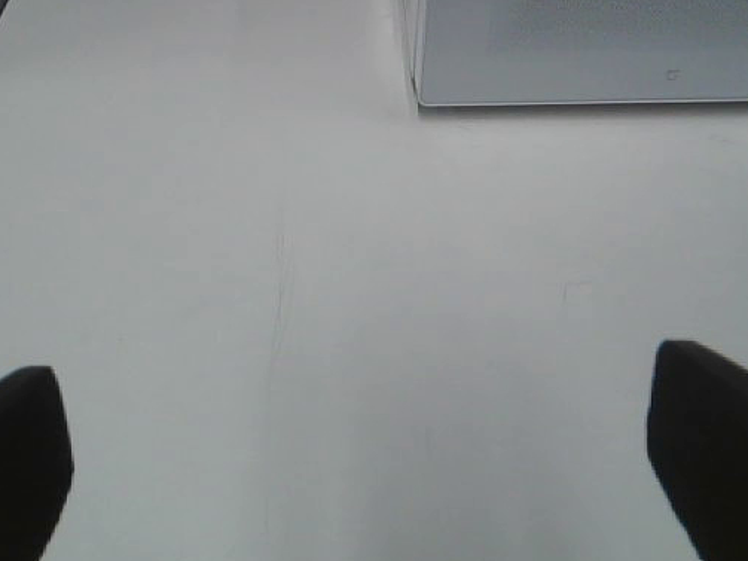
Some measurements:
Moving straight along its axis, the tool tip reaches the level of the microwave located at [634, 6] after 15in.
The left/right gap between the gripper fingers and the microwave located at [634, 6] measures 7in to the right.
